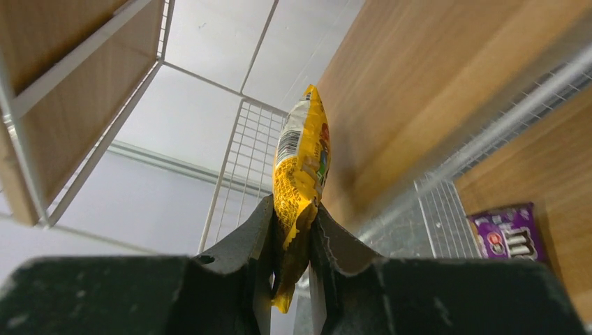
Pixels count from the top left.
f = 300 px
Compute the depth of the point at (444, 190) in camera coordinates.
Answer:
roughly 0.439 m
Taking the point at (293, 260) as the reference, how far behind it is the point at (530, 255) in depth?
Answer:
roughly 0.166 m
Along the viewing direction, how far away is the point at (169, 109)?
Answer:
roughly 0.629 m
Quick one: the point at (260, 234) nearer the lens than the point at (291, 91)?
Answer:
yes
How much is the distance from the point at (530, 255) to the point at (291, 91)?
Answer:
roughly 0.389 m
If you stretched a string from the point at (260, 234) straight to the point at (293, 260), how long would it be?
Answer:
roughly 0.023 m
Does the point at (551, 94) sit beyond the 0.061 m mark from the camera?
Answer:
yes
